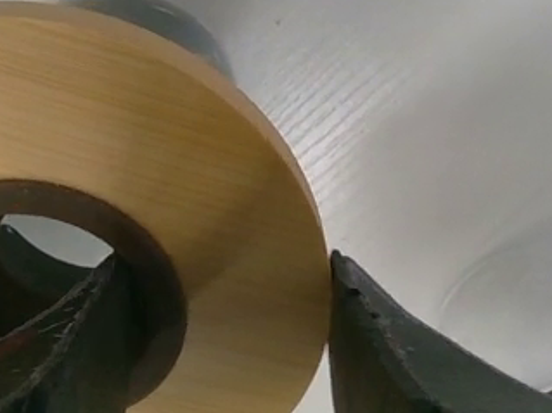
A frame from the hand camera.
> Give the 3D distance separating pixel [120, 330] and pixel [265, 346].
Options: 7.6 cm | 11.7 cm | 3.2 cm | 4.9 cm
3.2 cm
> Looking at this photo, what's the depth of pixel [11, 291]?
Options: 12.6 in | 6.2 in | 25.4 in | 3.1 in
6.2 in
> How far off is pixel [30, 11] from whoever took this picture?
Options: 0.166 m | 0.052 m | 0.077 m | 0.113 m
0.113 m
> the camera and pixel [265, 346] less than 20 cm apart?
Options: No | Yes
Yes
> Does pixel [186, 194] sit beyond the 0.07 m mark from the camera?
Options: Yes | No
Yes
